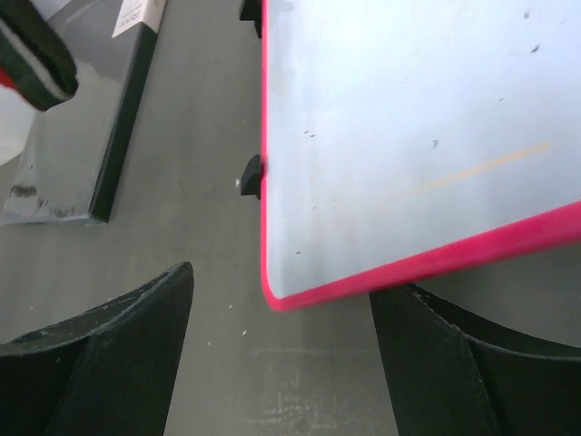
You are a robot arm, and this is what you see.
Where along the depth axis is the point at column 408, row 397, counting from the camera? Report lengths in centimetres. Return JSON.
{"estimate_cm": 10.3}
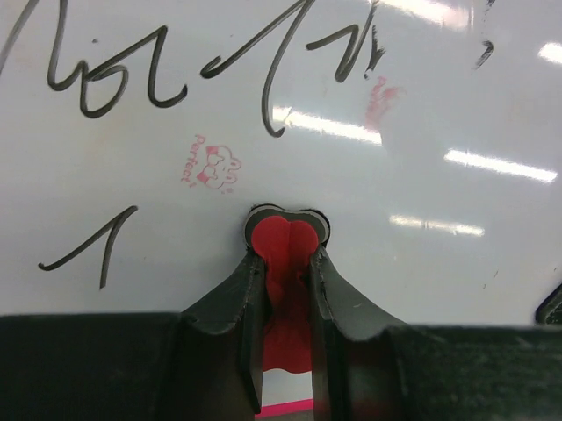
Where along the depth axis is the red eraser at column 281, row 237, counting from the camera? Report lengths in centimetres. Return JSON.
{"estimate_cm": 13.2}
